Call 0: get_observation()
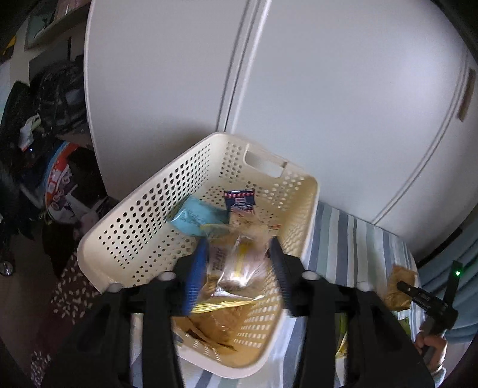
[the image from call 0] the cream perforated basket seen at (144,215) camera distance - 21.5 cm
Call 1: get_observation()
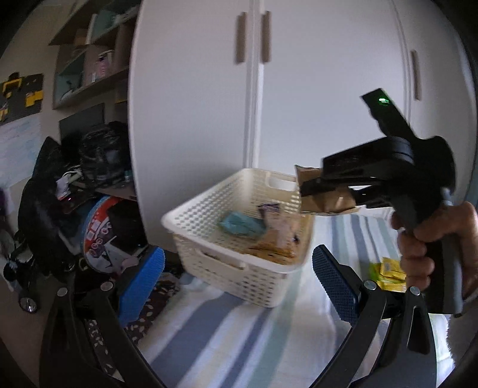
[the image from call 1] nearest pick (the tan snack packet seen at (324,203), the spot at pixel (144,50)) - the tan snack packet seen at (324,203)
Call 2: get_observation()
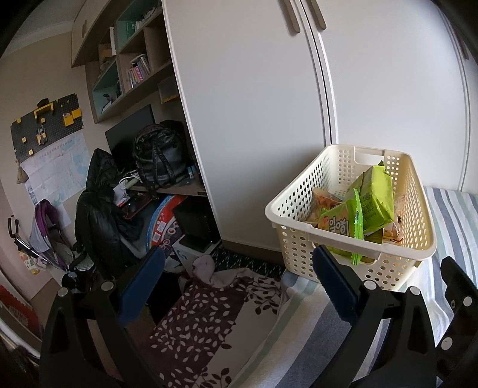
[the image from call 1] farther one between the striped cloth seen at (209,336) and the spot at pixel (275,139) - the spot at pixel (275,139)
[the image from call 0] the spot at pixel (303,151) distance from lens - 35.0 cm
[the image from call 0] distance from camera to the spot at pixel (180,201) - 29.8 cm
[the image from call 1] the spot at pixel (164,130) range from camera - 54.1 cm
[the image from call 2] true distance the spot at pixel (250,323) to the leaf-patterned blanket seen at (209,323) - 15.0 cm
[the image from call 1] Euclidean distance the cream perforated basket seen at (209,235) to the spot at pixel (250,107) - 33.7 cm
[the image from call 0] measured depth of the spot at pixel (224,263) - 11.6 cm
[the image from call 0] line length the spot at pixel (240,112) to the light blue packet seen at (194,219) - 21.6 cm
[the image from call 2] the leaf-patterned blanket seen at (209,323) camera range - 55.2 cm
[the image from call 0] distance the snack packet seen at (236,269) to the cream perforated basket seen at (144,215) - 15.8 cm
